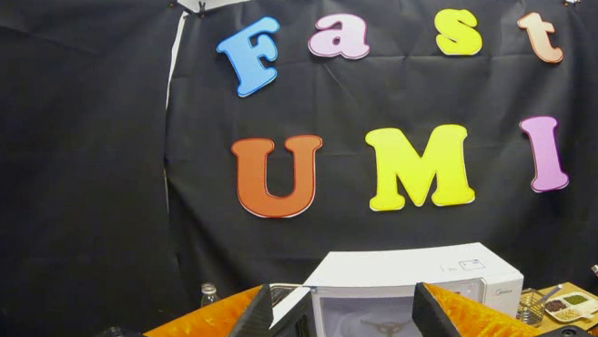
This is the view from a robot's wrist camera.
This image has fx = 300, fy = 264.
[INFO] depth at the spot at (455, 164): 79.7 centimeters
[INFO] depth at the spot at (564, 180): 65.0 centimeters
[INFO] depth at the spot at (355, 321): 51.2 centimeters
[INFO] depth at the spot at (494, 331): 7.6 centimeters
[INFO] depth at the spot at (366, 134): 89.7 centimeters
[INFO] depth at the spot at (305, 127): 94.6 centimeters
